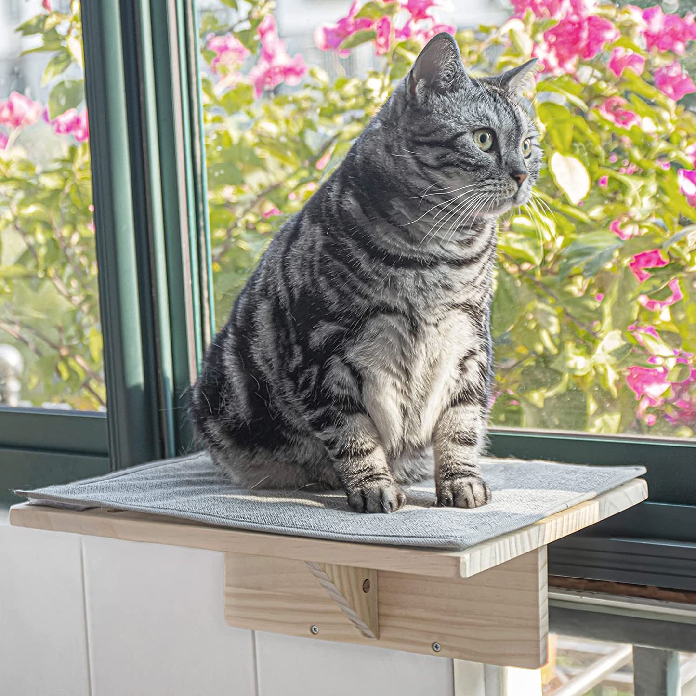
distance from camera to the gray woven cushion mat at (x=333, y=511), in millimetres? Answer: 1001 millimetres
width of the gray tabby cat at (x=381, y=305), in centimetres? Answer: 19.2 centimetres
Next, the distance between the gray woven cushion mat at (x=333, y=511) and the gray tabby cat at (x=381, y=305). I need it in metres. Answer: 0.162 metres
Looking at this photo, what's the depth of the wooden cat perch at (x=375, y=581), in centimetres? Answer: 106.0 centimetres
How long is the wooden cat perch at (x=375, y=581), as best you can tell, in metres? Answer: 0.426 metres
